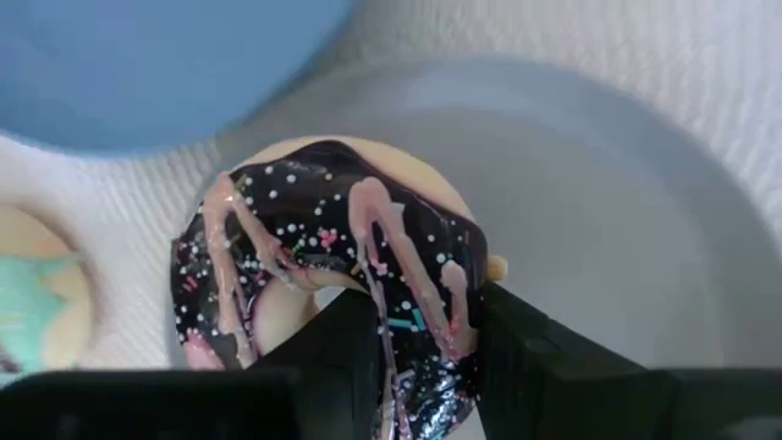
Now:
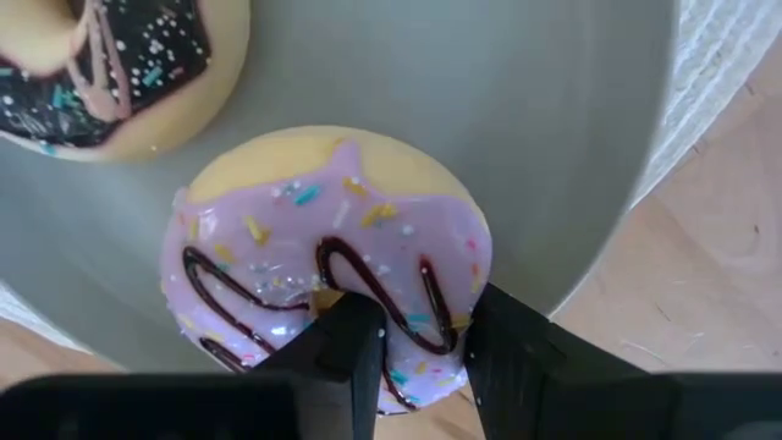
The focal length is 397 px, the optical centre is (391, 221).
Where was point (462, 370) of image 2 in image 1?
moved
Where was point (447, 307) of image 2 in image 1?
moved
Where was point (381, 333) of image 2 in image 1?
on the gripper
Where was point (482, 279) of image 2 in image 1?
moved
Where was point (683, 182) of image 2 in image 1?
out of view
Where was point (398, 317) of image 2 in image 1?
moved
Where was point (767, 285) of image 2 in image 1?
out of view
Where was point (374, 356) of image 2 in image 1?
on the gripper
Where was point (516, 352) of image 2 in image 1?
on the gripper
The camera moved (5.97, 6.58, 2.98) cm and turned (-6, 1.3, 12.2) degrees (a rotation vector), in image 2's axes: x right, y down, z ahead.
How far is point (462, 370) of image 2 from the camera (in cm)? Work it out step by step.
Same point in image 1: it moved, so can't triangulate
Depth by eye ≈ 9.2 cm
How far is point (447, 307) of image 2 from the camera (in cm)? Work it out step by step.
Same point in image 1: it moved, so can't triangulate
Depth by eye ≈ 8.2 cm
